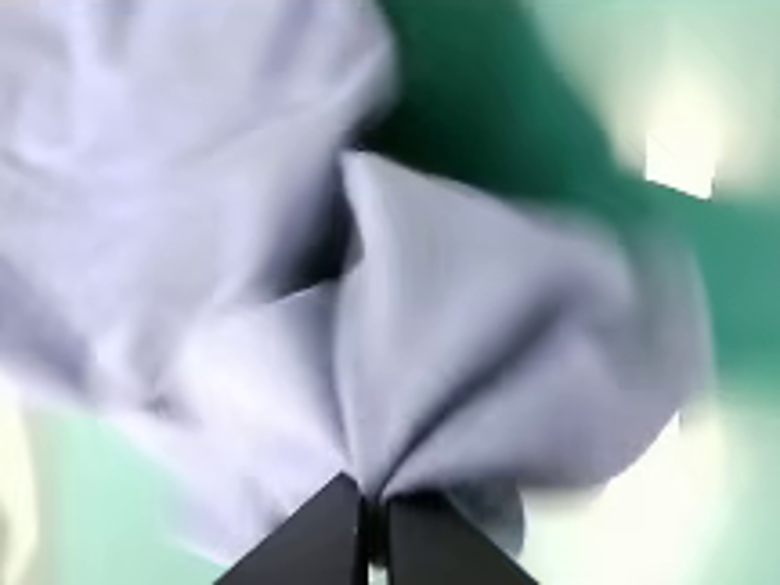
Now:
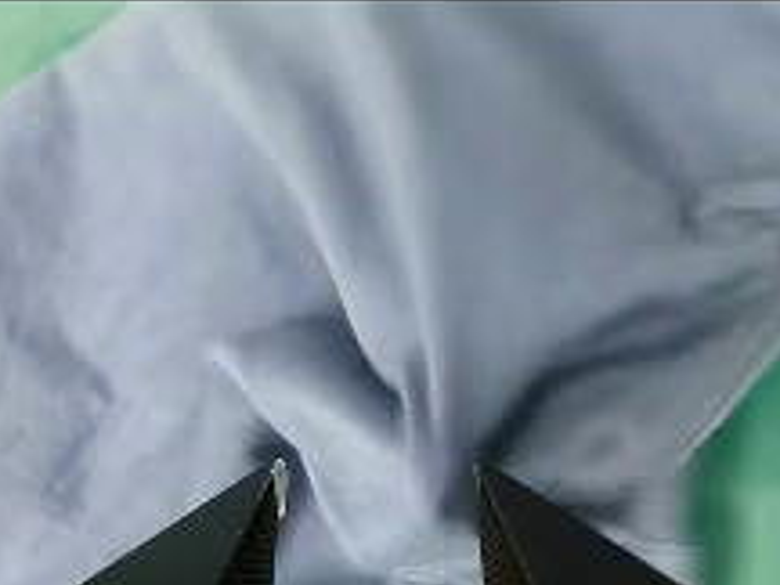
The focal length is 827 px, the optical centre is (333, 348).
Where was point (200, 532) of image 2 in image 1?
on the gripper
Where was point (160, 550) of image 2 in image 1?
on the gripper
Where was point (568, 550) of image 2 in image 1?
on the gripper
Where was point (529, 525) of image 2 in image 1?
on the gripper
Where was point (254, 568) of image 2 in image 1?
on the gripper
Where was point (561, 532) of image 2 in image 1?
on the gripper
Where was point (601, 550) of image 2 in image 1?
on the gripper
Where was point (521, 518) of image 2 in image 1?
on the gripper
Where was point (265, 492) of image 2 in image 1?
on the gripper
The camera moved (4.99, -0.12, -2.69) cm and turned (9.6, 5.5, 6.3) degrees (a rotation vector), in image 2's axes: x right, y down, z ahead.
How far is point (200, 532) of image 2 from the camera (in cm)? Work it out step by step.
In image 1: it moves with the camera, so can't triangulate
Depth by eye ≈ 13.0 cm
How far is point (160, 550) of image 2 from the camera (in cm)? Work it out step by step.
In image 1: it moves with the camera, so can't triangulate
Depth by eye ≈ 12.4 cm
